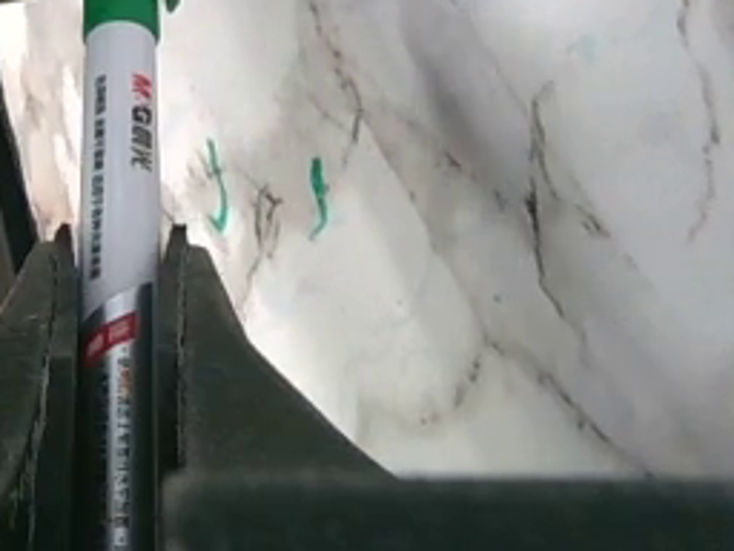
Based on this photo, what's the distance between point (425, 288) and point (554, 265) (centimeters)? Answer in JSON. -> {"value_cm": 2.8}
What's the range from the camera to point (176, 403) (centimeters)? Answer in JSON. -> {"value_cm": 9.0}
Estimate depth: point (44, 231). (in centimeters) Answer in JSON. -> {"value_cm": 30.9}
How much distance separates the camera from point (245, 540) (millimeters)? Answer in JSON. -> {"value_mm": 34}
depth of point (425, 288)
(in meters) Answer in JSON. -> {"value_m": 0.179}
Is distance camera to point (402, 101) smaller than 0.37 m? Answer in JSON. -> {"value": true}
